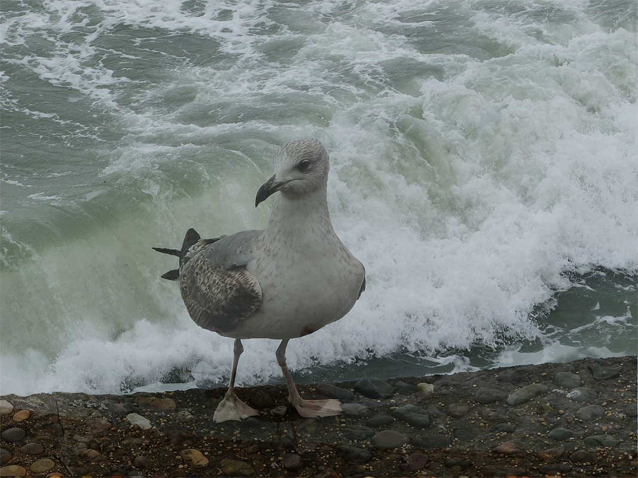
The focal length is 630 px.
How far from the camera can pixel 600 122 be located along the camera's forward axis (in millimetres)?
9734

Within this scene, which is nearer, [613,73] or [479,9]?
[613,73]

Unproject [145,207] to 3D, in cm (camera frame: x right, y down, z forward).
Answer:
(-188, -35, 676)

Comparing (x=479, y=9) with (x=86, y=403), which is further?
(x=479, y=9)

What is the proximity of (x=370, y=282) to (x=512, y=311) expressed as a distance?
1.46 m

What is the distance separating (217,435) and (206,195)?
3414 millimetres

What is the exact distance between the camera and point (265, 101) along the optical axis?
31.0 ft

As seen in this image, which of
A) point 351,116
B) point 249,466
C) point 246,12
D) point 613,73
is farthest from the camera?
point 246,12

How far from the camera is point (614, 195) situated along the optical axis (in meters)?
8.38

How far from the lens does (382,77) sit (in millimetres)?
10422

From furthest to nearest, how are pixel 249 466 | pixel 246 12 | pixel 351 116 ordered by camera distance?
pixel 246 12 → pixel 351 116 → pixel 249 466

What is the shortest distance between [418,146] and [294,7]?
21.4ft

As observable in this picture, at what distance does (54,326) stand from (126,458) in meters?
2.32

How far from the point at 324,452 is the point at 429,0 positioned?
12800 millimetres

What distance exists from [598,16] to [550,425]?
11.5 meters

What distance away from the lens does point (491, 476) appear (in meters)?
3.78

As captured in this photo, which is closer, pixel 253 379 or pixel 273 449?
pixel 273 449

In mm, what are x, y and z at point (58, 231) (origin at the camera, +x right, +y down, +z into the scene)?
(-2615, -75, 6277)

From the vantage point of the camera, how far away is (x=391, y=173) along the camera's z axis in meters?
8.01

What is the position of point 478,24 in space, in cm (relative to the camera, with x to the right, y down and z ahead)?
(328, -443, 1291)

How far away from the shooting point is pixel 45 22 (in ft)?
39.0

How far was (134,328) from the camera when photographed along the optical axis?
19.4 feet

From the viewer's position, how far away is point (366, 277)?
21.7 feet
